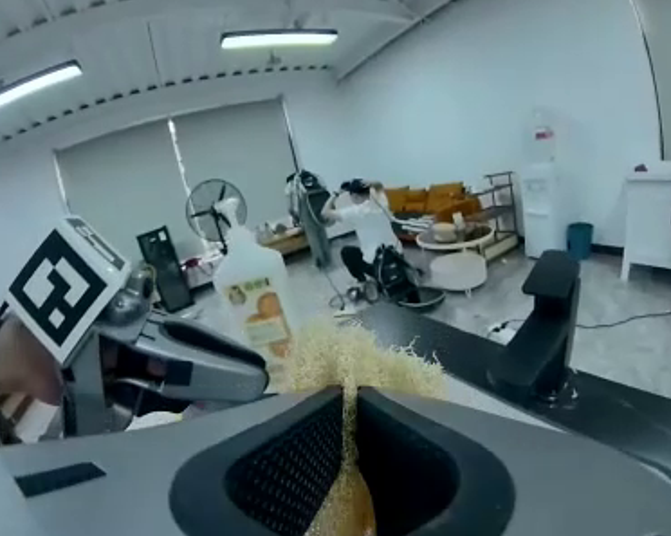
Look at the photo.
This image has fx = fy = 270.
Q1. How much distance separates the camera from the spot at <202, 166>?
A: 4.9m
B: 3.2m
A1. B: 3.2m

Q2. Of the spot at <615, 255> and the spot at <401, 73>, which lies nearer to the camera?
A: the spot at <401, 73>
B: the spot at <615, 255>
A2. B: the spot at <615, 255>

Q3. distance camera the spot at <448, 31>
A: 3.2m
B: 2.1m
A3. B: 2.1m

Q4. Tell me the distance between the camera and the spot at <430, 78>.
A: 1.5m
B: 2.5m
A4. B: 2.5m

Q5. Depth-wise, the spot at <397, 62> or the spot at <340, 6>: which comes first?
A: the spot at <397, 62>
B: the spot at <340, 6>
A5. B: the spot at <340, 6>

Q6. how far is the spot at <202, 166> from the spot at <448, 31> in real life
A: 3.3m
B: 1.8m
A6. A: 3.3m

Q7. For the log: distance between the spot at <615, 255> and the spot at <340, 6>?
A: 6.1m
B: 3.2m
C: 1.7m
A7. B: 3.2m

Q8. Calculate the distance from the spot at <430, 78> to the spot at <401, 73>.
A: 0.2m
B: 1.0m
C: 2.1m
D: 0.5m
A8. D: 0.5m

